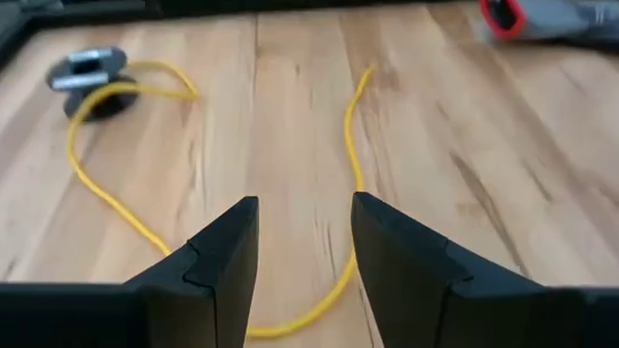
Suppose you drive the end effector forward by 50 cm. Would you still come up short of the small black reel at (x=88, y=69)?
A: No
B: Yes
A
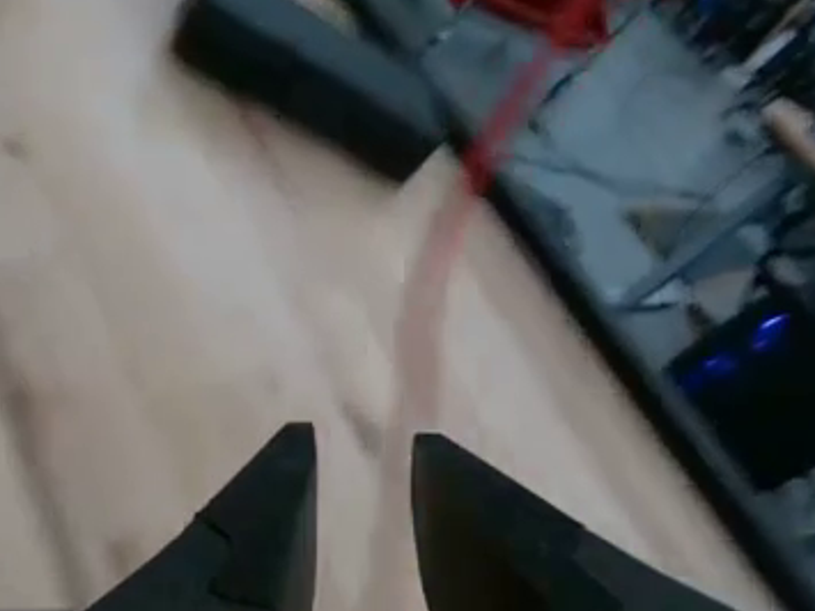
Suppose you drive the end effector forward by 20 cm. Would you still come up short of the dark block at (x=255, y=42)?
A: Yes
B: No
A
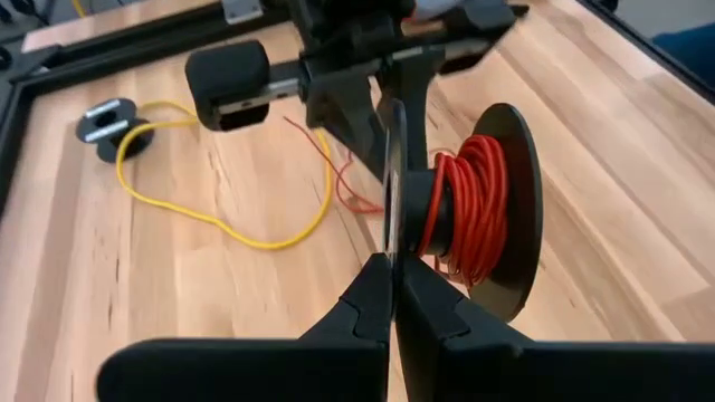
Suppose you drive the end effector forward by 40 cm. Would you still come up short of the small black reel at (x=107, y=122)?
A: No
B: Yes
A
